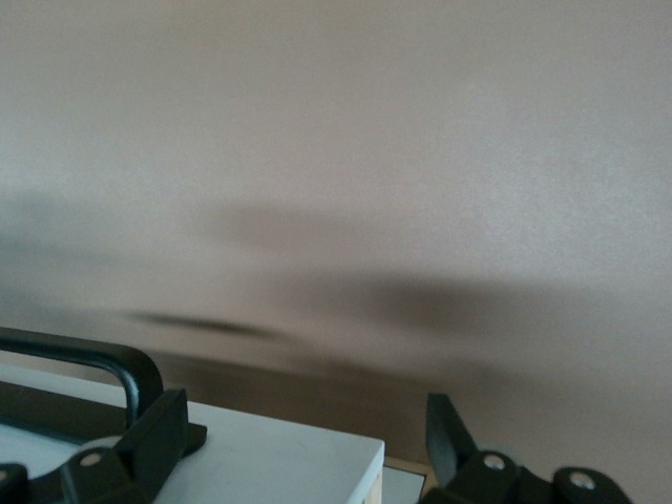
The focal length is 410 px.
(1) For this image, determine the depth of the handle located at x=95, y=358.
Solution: 16.6 cm
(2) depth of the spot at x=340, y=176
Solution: 28.6 cm
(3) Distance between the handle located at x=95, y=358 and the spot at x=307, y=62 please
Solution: 23.5 cm
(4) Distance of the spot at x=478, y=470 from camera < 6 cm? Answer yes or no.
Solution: No
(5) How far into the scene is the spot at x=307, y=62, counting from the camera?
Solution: 29.3 cm
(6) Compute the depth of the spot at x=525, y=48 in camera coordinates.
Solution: 24.4 cm
